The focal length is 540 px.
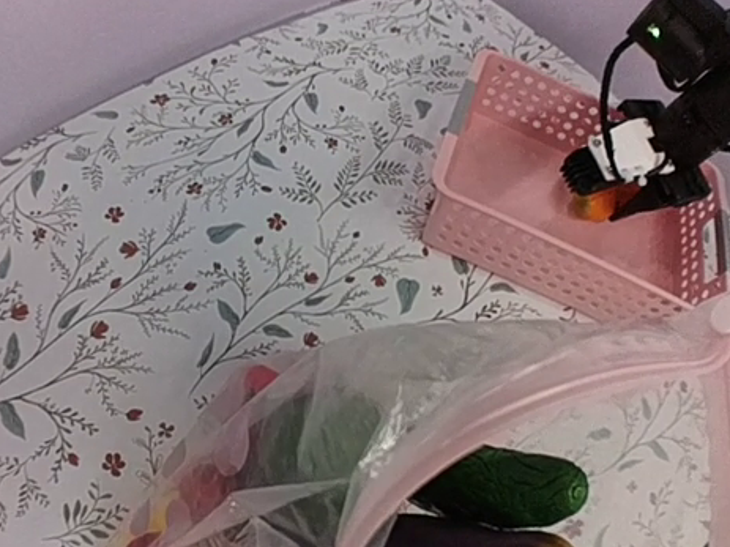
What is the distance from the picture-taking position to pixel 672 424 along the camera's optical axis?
16.82 inches

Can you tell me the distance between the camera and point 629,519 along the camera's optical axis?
0.378 metres

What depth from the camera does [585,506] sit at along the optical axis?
37.7 cm

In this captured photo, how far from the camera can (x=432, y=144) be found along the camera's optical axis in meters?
0.530

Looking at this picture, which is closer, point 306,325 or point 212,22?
point 306,325

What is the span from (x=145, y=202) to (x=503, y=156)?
0.352 m

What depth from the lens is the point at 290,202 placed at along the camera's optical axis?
464mm

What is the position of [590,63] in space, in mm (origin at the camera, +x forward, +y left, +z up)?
(703, -331, 308)

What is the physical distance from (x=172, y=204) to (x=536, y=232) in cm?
30.1

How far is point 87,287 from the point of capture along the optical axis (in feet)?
1.284

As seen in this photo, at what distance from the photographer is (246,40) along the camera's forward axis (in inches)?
22.32

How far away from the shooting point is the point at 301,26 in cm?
59.5

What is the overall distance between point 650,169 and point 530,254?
0.133 meters

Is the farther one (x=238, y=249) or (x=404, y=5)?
(x=404, y=5)

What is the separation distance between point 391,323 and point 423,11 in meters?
0.454

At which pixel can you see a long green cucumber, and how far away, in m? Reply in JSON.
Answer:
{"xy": [503, 487], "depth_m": 0.202}

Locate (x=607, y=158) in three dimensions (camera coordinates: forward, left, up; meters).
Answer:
(0.399, -0.196, 0.094)

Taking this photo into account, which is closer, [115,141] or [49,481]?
[49,481]
